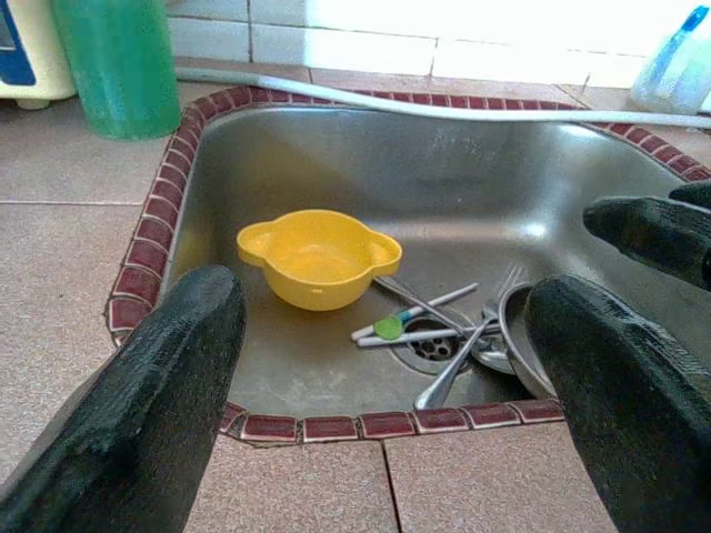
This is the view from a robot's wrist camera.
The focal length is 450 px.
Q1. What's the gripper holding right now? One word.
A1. Nothing

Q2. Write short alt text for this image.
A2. Black gripper fingers in front of a metal sink holding a yellow bowl and some utensils.

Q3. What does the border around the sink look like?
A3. It's a row of small dark red tiles with pale grout lines between them.

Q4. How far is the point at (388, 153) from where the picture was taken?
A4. approximately 43.9 cm

